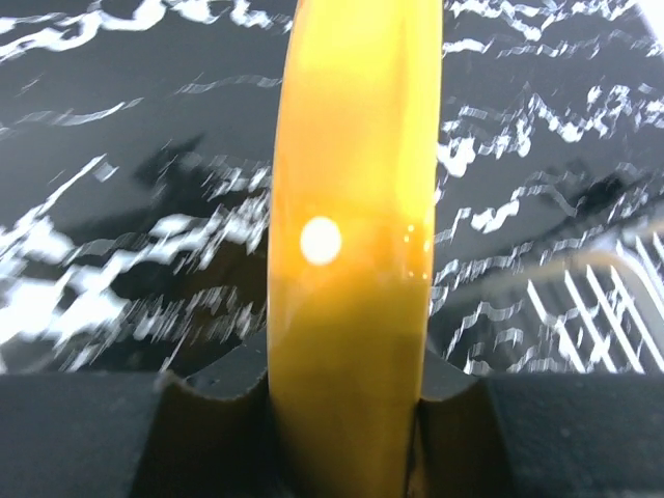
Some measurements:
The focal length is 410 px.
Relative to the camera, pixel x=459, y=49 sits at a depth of 34cm.
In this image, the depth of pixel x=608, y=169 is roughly 38cm.
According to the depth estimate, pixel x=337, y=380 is 8cm from the camera.
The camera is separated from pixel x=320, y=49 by 8cm.
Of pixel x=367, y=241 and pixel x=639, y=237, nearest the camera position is pixel x=367, y=241.
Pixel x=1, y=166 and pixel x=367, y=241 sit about 19cm from each other.
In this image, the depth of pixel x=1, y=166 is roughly 18cm.
